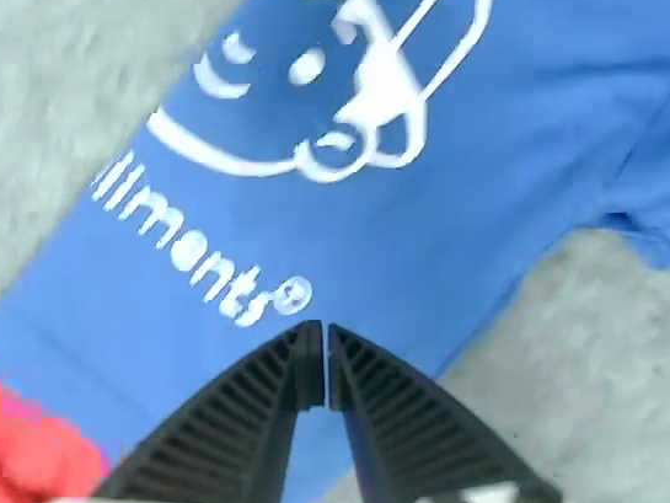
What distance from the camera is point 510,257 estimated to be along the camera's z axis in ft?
0.66

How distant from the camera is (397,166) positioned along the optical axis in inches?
8.11

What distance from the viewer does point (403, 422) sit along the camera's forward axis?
0.317ft

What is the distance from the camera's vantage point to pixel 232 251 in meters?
0.22

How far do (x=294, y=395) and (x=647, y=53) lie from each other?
0.17m

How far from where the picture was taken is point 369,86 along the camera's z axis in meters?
0.20

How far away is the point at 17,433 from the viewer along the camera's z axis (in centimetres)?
23.7

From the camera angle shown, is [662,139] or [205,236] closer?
[662,139]

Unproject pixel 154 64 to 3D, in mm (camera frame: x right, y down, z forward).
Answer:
(-70, -72, 216)

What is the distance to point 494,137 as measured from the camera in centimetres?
19.8

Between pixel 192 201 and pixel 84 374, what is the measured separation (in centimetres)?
8.8

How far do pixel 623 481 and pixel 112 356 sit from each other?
213 mm

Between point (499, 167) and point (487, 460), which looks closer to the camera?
point (487, 460)

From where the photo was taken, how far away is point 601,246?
20.6 cm

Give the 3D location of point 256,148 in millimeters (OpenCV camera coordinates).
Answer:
(-30, -40, 214)

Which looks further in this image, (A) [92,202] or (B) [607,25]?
(A) [92,202]

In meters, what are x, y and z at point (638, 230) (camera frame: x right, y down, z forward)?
(0.107, -0.007, 0.192)

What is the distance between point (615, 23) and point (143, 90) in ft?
0.58

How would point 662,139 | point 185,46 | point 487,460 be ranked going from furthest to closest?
point 185,46, point 662,139, point 487,460

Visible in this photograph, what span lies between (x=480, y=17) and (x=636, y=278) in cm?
11.3

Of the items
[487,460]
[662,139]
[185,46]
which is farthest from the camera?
[185,46]

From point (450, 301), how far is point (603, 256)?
60mm

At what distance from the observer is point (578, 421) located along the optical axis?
217 millimetres
